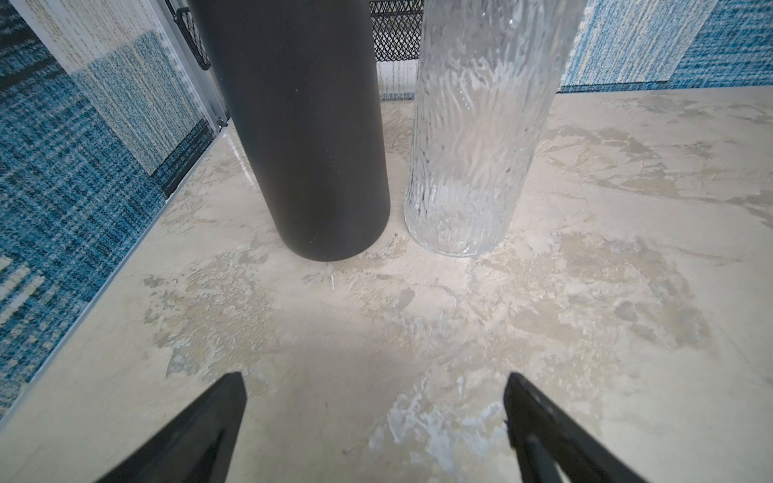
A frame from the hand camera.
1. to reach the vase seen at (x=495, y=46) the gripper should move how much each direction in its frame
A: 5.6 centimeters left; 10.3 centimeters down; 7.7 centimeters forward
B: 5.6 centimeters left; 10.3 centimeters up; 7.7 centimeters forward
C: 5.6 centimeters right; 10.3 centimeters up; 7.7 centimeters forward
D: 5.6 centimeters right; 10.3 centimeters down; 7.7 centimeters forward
C
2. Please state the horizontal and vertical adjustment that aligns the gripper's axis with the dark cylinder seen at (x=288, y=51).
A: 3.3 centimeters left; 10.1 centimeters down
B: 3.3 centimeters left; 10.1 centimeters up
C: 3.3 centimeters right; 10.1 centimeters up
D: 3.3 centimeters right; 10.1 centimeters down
B
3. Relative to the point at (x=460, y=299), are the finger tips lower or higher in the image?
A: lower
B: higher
A
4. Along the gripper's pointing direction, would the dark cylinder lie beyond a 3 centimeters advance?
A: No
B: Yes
B
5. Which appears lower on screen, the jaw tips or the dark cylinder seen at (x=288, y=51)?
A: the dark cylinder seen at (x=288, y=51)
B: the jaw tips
B
